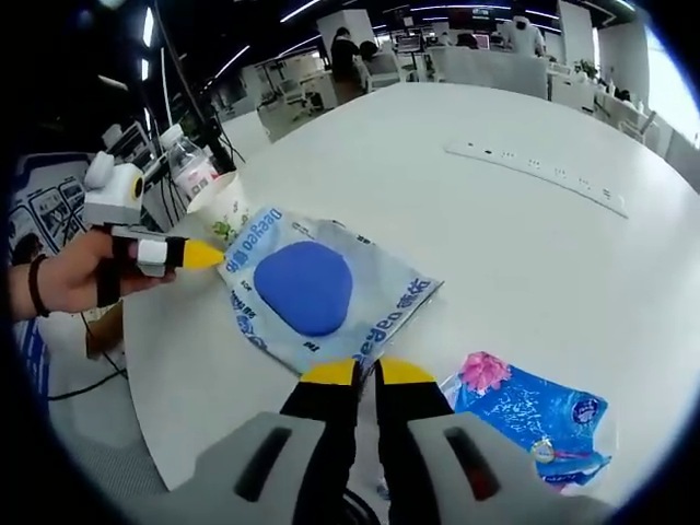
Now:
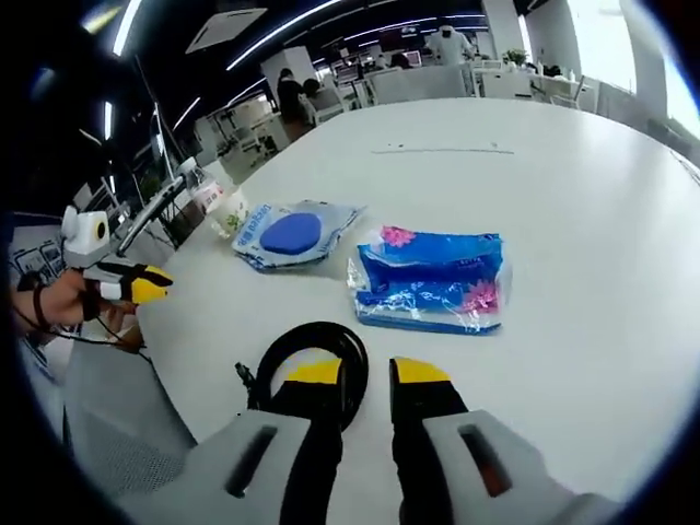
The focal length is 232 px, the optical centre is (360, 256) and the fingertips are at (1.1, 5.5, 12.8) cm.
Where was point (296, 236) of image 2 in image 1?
[308, 292]
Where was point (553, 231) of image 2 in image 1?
out of view
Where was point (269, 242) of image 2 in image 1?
[264, 287]
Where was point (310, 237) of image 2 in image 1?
[330, 302]
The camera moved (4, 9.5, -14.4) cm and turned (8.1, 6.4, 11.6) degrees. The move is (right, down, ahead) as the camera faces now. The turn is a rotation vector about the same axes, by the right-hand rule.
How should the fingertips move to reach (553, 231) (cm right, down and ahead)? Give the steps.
Match in image 1: out of view, so can't triangulate
Depth: about 19.0 cm
Right of the camera: about 21.6 cm
Down from the camera: about -2.8 cm
From the fingertips = (right, down, depth) - fingertips = (21.6, -2.8, 19.0) - (1.1, 5.5, 12.8) = (20.5, -8.3, 6.2) cm
Would closing now pinch that exact spot? no
